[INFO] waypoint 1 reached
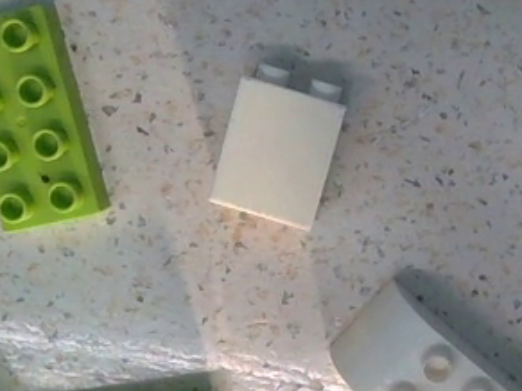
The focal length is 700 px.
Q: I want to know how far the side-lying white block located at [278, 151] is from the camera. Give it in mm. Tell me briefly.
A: Looks like 206 mm.
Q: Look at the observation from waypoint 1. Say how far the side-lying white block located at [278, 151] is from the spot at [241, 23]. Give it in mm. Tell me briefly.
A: Approximately 42 mm.
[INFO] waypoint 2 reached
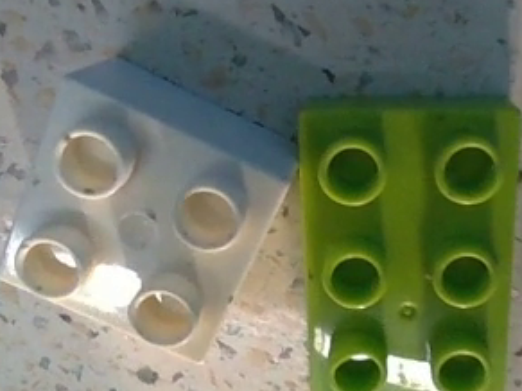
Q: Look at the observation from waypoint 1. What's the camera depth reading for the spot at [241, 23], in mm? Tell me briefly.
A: The spot at [241, 23] sits about 218 mm away.
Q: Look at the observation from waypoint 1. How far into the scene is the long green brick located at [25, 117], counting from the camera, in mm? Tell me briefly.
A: 223 mm.
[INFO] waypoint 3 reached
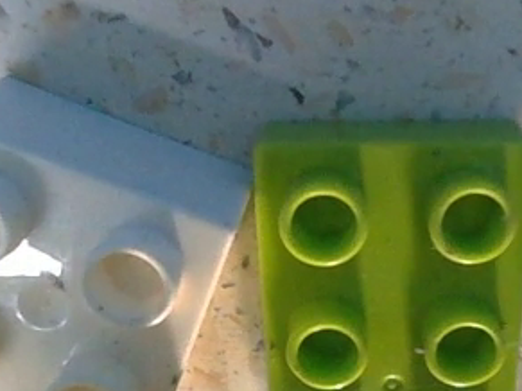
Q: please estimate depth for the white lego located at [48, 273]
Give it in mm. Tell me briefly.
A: That's 74 mm.
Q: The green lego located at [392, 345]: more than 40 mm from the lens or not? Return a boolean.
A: True
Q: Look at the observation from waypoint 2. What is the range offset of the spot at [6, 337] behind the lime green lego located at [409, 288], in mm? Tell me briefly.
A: Close to 26 mm.
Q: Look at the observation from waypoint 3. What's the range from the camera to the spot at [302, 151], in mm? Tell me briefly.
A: That's 77 mm.
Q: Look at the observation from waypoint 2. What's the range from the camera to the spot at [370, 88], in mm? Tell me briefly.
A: The depth is 106 mm.
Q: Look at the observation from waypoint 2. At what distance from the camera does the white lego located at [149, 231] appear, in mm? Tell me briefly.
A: I'd say 97 mm.
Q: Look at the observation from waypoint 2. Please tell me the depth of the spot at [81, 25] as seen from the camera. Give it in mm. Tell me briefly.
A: Roughly 110 mm.
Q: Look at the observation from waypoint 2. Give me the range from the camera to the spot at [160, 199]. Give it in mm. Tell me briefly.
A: Depth: 95 mm.
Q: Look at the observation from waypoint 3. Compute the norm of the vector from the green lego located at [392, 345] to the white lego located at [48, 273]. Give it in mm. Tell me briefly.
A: approx 39 mm
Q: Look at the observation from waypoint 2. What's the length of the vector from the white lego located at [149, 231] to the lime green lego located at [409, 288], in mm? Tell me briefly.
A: Just about 38 mm.
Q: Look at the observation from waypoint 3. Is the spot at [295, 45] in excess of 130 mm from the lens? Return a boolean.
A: False
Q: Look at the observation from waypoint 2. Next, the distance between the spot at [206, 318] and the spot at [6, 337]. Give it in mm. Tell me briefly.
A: Best guess: 47 mm.
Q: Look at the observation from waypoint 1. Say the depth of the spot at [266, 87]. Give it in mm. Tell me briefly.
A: Close to 204 mm.
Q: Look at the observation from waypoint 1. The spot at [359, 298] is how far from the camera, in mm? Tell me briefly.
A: I'd say 224 mm.
